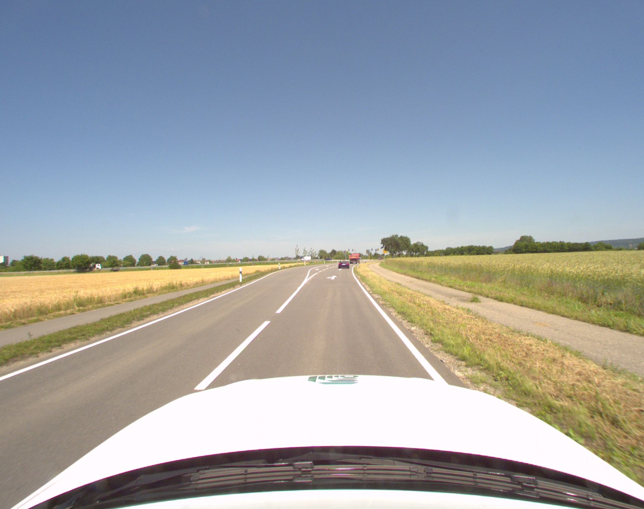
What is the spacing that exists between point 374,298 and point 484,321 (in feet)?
15.4

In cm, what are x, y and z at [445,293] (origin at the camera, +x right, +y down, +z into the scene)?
(573, 180, 1416)

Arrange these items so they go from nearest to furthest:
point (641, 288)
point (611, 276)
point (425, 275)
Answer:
point (641, 288), point (611, 276), point (425, 275)

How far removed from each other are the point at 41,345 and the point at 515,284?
52.1 ft

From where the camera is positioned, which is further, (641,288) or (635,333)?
(641,288)

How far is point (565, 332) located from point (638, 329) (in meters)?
1.64

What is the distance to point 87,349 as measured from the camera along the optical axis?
5.50 meters

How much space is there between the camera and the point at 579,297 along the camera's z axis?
34.2 feet

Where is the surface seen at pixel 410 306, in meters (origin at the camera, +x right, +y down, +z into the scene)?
(2.64, 1.54, 9.10)

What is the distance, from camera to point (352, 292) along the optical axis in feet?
45.3

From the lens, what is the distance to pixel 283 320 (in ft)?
25.2

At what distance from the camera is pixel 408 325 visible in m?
6.96

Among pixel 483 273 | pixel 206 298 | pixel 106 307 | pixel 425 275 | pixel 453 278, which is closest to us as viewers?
pixel 206 298

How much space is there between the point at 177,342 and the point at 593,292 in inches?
493

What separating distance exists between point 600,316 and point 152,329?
11175mm

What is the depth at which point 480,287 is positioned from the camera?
579 inches

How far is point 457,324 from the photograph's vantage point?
672cm

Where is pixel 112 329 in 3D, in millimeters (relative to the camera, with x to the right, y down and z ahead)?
(-4764, 1682, 7132)

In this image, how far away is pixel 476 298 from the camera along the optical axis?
38.3 feet

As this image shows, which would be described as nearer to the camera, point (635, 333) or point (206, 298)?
point (635, 333)

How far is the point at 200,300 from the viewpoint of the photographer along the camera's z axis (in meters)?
11.8

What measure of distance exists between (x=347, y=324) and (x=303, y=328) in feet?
3.38
